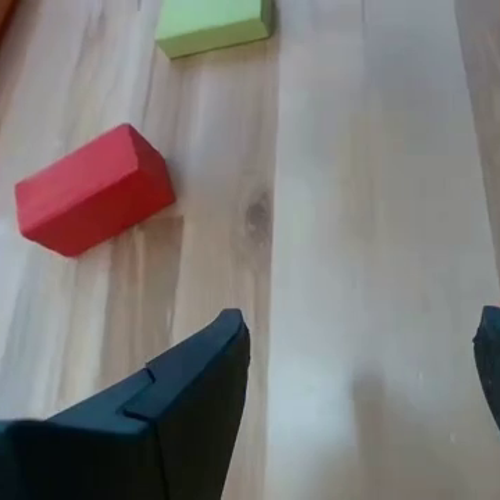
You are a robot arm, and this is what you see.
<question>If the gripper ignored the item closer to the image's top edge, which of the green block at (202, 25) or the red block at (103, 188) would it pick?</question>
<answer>the red block</answer>
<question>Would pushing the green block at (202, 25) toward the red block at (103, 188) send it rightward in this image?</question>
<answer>no</answer>
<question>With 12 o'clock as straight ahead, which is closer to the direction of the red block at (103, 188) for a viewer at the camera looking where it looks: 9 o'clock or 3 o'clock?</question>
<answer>9 o'clock</answer>
